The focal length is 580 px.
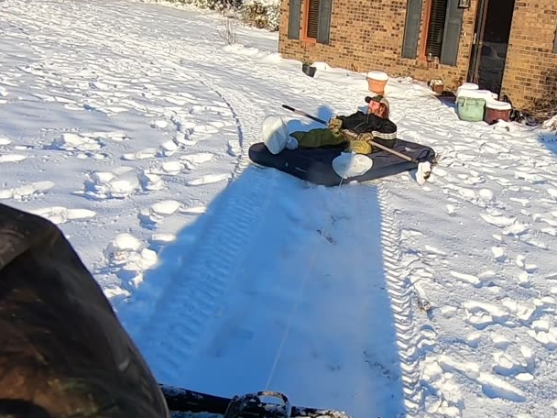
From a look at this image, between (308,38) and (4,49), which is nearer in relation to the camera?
(4,49)

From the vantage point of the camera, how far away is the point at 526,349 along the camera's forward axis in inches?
139

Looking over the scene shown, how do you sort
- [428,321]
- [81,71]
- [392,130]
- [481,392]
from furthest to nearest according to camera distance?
[81,71], [392,130], [428,321], [481,392]

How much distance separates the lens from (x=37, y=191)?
494 cm

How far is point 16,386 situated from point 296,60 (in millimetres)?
15093

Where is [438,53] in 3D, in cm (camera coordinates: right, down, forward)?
(360, -350, 1272)

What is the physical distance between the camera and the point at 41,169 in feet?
17.8

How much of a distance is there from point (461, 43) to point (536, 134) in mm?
3937

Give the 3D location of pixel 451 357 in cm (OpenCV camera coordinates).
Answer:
(106, 91, 344)

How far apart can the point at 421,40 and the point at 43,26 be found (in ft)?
29.6

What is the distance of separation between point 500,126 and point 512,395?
712 cm

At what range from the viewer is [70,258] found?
4.51 feet

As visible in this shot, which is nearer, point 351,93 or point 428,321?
point 428,321

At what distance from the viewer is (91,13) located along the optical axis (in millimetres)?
19731

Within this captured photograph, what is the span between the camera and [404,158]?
22.2 ft

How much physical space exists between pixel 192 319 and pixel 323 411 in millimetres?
1431

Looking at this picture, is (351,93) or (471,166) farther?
(351,93)

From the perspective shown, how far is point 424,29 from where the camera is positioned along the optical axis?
12.8 meters

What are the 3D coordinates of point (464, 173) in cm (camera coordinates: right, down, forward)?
(230, -44, 696)

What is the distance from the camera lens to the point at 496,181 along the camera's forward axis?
672 centimetres

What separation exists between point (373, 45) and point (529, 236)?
379 inches

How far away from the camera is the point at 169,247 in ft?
14.4

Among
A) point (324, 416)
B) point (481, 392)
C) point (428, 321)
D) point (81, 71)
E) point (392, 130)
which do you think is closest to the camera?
point (324, 416)
